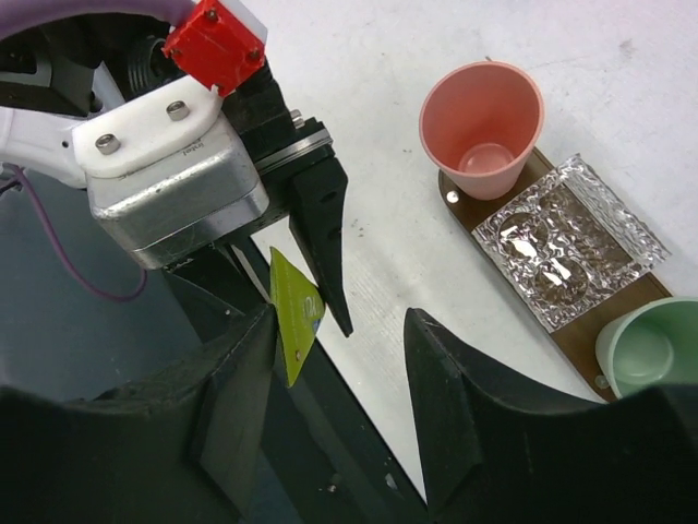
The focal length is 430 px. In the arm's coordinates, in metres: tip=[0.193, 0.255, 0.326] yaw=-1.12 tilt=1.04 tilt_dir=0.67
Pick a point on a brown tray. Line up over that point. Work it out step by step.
Brown tray: at (575, 338)
Where the gripper would land: (452, 316)
Error right in the image: about 0.113 m
Error up in the image: about -0.021 m
Image right, in the arm's axes = (cos(yaw), sin(yaw)) = (cos(-1.12), sin(-1.12)) = (0.436, -0.900)
Image up, in the arm's axes = (-sin(yaw), cos(yaw)) = (0.900, 0.436)
Move = error right * image right + error up * image up = 0.113 * (0.436, -0.900) + (-0.021) * (0.900, 0.436) = (0.030, -0.111) m
New position = tip + move = (0.193, 0.255) + (0.030, -0.111) = (0.223, 0.144) m
Distance to move = sqrt(0.030^2 + (-0.111)^2) = 0.115 m
Already lined up (within 0.02 m)? 0.115 >= 0.02, so no
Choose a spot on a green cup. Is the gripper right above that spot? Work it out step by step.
Green cup: at (648, 346)
Where the gripper would land: (452, 316)
Error right in the image: about 0.169 m
Error up in the image: about -0.026 m
Image right, in the arm's axes = (cos(yaw), sin(yaw)) = (cos(-1.12), sin(-1.12)) = (0.436, -0.900)
Image up, in the arm's axes = (-sin(yaw), cos(yaw)) = (0.900, 0.436)
Move = error right * image right + error up * image up = 0.169 * (0.436, -0.900) + (-0.026) * (0.900, 0.436) = (0.050, -0.163) m
New position = tip + move = (0.193, 0.255) + (0.050, -0.163) = (0.243, 0.092) m
Distance to move = sqrt(0.050^2 + (-0.163)^2) = 0.170 m
Lined up (within 0.02 m)? 0.170 >= 0.02, so no
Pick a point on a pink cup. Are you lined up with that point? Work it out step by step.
Pink cup: at (481, 119)
Where the gripper would land: (452, 316)
Error right in the image: about 0.042 m
Error up in the image: about 0.175 m
Image right, in the arm's axes = (cos(yaw), sin(yaw)) = (cos(-1.12), sin(-1.12)) = (0.436, -0.900)
Image up, in the arm's axes = (-sin(yaw), cos(yaw)) = (0.900, 0.436)
Move = error right * image right + error up * image up = 0.042 * (0.436, -0.900) + 0.175 * (0.900, 0.436) = (0.176, 0.038) m
New position = tip + move = (0.193, 0.255) + (0.176, 0.038) = (0.369, 0.293) m
Distance to move = sqrt(0.176^2 + 0.038^2) = 0.180 m
Lined up (within 0.02 m)? 0.180 >= 0.02, so no
